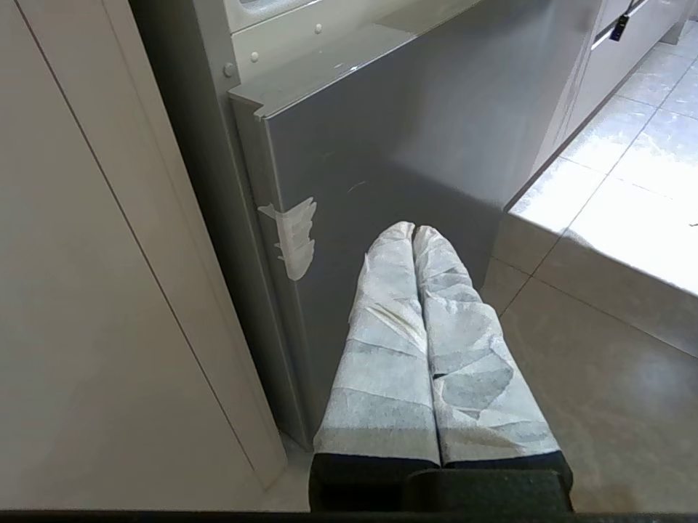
Is the surface at (632,359) at less than 0.6 m from the camera? Answer: No.
Please give distance of the surface at (683,460) from the surface at (225,418). In meters, please. Answer: About 0.963 m.
How far off is the surface at (315,103) from whoever took this picture? In meters, please. Answer: About 0.416 m.
Guess how far the surface at (683,460) is from the lens. In meters, please. Answer: About 0.981 m.
What is the depth separation between the surface at (225,418) and the surface at (575,280), the farther of the two? In meters, please. Answer: About 0.623 m.
